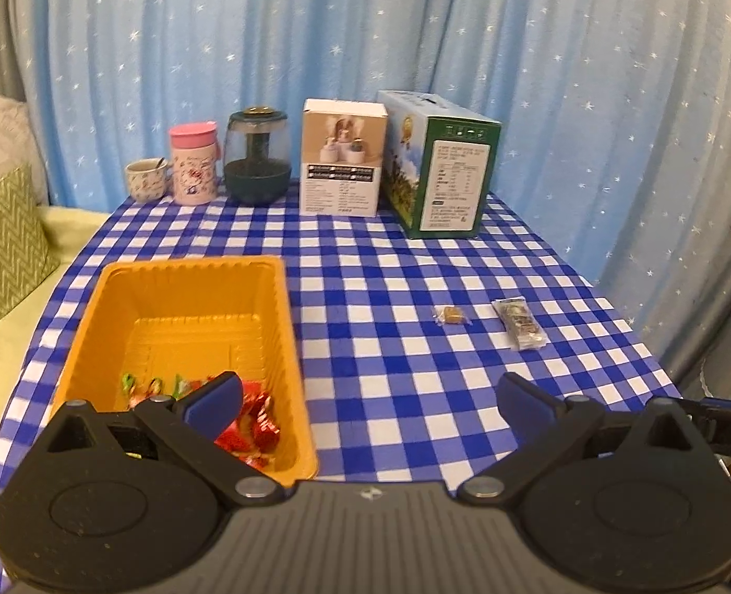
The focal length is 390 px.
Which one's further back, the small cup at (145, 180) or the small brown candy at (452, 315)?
small cup
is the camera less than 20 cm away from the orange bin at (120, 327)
No
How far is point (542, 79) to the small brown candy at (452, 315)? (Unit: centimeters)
65.7
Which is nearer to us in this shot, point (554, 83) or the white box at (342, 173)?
white box at (342, 173)
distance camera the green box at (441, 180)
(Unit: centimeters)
56.7
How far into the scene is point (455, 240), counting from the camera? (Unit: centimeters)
63.1
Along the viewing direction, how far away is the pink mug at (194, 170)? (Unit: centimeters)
61.9
